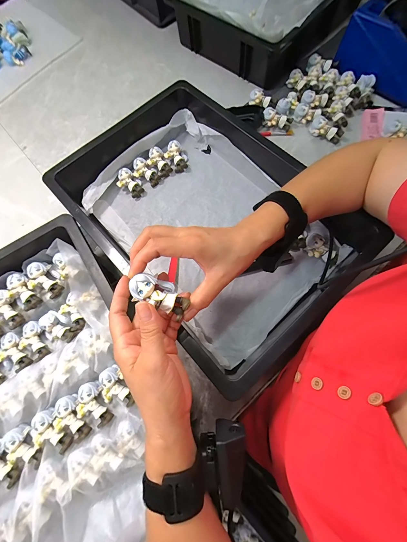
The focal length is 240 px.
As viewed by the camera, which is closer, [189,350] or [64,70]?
[189,350]

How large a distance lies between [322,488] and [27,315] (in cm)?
42.3

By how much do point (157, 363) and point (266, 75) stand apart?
560mm

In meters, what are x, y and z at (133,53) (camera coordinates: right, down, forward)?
(-0.167, -0.517, 0.567)

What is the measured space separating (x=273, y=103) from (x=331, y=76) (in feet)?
0.351

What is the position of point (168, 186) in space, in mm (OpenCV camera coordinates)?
(-68, -165, 465)

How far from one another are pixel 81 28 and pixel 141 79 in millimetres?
221

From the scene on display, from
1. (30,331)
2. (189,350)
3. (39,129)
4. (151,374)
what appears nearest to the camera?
(151,374)

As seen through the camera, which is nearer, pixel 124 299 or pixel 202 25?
pixel 124 299

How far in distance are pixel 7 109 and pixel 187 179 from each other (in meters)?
0.463

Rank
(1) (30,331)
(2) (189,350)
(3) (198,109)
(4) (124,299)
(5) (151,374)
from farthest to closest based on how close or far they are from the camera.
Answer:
(3) (198,109), (1) (30,331), (2) (189,350), (4) (124,299), (5) (151,374)

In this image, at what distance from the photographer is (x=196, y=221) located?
1.440 ft

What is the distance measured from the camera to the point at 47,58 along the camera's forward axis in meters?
0.577

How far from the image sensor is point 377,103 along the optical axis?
43.3 centimetres

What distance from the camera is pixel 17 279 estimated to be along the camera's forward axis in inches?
14.18

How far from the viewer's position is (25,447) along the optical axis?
0.319 m

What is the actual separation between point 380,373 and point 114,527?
36.2 centimetres

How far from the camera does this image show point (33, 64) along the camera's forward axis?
57.4 centimetres

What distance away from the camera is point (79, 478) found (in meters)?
0.296

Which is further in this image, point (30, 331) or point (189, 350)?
point (30, 331)

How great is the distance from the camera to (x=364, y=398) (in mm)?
201

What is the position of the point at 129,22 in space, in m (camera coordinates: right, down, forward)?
(-0.180, -0.608, 0.583)

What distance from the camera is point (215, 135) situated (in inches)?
17.37
